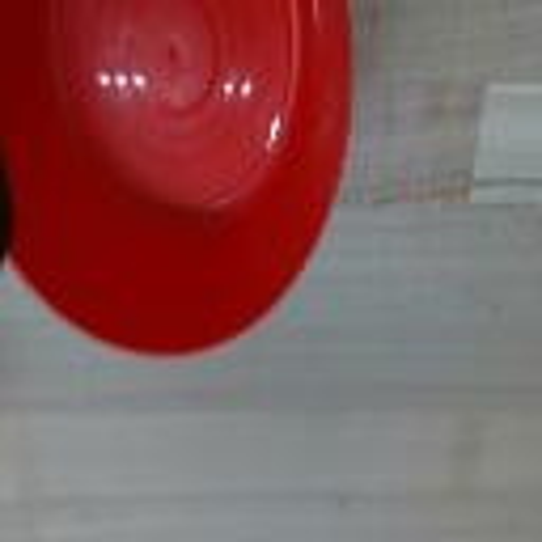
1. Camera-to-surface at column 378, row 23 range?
Roughly 18.3cm.
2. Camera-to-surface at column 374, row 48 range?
Roughly 18.5cm.
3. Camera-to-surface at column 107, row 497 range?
Roughly 22.8cm.
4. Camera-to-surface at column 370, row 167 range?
Roughly 19.6cm.
